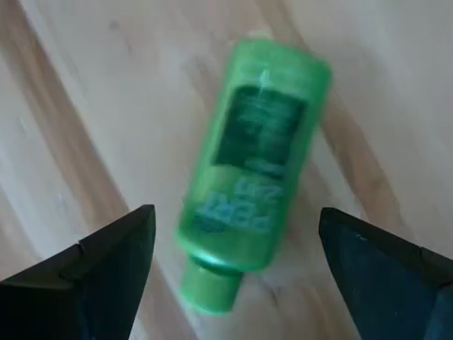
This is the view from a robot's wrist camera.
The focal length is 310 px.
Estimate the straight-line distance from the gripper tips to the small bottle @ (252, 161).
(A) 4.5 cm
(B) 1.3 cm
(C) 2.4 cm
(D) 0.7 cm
C
